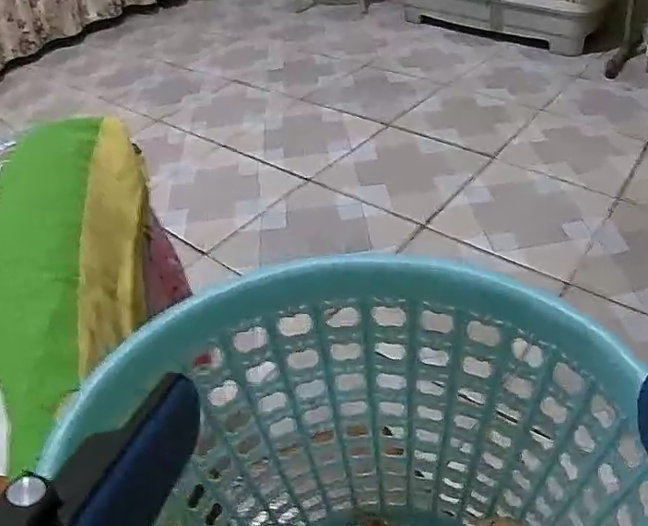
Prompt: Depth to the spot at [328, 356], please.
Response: about 295mm

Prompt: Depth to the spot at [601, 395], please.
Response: about 218mm

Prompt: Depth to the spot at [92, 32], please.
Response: about 2487mm

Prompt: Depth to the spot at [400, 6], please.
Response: about 2244mm

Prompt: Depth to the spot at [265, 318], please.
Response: about 270mm

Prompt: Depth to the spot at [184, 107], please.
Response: about 1653mm

